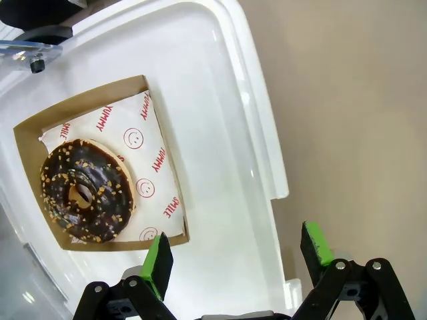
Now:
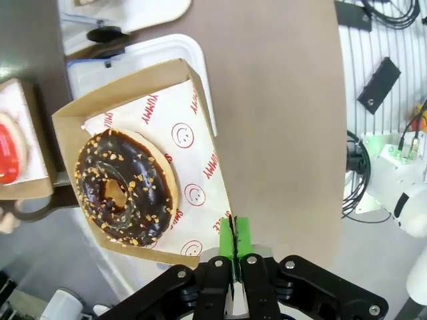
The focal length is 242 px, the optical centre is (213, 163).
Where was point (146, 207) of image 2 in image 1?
moved
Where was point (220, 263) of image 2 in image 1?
on the gripper
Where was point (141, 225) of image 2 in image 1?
moved
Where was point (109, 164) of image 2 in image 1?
moved
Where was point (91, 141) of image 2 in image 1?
moved
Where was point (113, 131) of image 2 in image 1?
moved
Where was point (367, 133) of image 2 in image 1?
out of view
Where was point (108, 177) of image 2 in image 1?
moved
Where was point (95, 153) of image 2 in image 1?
moved
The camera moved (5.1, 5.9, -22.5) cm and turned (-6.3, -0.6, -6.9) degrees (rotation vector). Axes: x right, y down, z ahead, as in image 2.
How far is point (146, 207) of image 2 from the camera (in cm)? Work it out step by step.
Match in image 1: it moved, so can't triangulate
Depth: about 15.0 cm
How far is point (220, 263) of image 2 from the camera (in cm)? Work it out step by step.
Match in image 1: it moves with the camera, so can't triangulate
Depth: about 10.7 cm
